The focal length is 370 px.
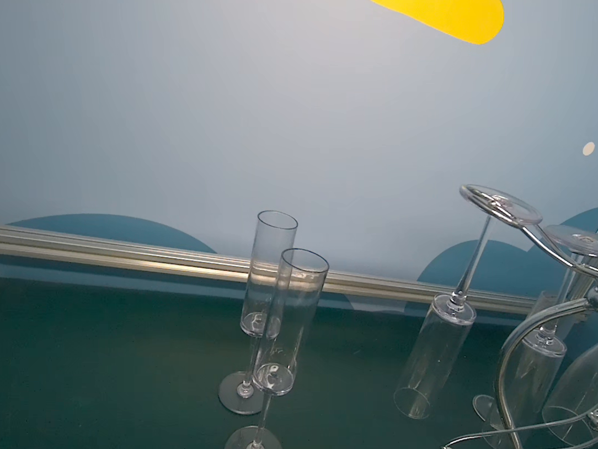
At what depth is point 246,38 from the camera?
537 millimetres

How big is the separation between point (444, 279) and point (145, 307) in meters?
0.59

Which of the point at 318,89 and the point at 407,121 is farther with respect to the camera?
the point at 407,121

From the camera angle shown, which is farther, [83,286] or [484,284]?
[484,284]

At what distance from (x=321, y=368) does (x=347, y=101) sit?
39.1 cm

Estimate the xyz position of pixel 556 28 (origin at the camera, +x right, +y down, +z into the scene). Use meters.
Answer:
(0.416, -0.290, 0.609)

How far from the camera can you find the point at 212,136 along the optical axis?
57.7 centimetres

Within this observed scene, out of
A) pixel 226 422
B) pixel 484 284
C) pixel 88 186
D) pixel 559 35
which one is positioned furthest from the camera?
pixel 484 284

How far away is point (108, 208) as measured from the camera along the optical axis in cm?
59.0

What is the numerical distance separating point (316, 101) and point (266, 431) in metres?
0.44

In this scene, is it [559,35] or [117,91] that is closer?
[117,91]

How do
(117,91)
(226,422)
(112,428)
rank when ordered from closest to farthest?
(112,428) → (226,422) → (117,91)

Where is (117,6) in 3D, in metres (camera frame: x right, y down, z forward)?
(-0.220, -0.245, 0.500)

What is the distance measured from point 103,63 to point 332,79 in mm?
308

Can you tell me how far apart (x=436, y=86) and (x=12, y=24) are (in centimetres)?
57.3

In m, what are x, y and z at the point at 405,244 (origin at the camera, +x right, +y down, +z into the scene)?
(0.212, 0.042, 0.721)

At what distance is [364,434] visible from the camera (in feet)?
1.55

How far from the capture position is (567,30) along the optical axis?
0.61 metres

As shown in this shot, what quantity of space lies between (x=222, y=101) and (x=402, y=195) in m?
0.34

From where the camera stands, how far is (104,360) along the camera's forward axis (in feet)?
1.60

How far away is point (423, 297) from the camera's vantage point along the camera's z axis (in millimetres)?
719

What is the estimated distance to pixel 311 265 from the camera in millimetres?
348

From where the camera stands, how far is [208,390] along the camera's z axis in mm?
481
